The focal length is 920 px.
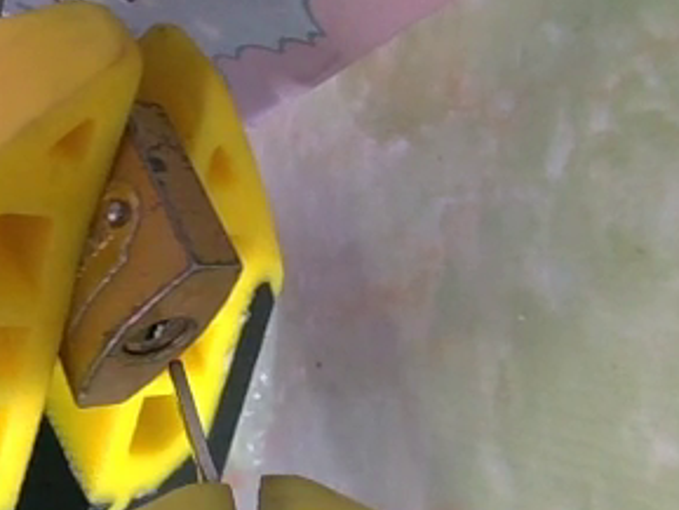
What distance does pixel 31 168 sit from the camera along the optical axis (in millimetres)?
97

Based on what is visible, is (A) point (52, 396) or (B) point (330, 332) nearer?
(A) point (52, 396)

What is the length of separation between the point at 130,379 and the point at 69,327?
10 mm

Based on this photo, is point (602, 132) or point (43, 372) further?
point (602, 132)

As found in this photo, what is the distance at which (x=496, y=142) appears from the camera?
220mm

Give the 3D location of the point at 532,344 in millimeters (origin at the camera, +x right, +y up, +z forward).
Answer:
(41, -19, 209)

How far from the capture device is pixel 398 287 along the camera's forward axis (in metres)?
0.276

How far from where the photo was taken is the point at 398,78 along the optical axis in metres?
0.271

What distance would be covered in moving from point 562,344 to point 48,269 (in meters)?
0.124

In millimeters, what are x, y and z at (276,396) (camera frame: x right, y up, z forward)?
(-28, -60, 403)

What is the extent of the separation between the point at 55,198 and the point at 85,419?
0.034 meters

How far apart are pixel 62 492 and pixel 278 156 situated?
274 mm

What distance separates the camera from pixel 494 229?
8.76 inches

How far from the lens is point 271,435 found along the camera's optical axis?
0.408m

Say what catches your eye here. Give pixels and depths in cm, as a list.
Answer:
- key (189,410): 12.0 cm
- padlock (149,271): 10.0 cm
- keyhole (156,337): 10.7 cm

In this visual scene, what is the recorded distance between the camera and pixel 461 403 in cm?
24.1

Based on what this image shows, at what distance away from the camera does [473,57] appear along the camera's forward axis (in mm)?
228

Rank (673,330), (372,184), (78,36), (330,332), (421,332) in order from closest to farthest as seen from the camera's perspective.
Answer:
(78,36)
(673,330)
(421,332)
(372,184)
(330,332)
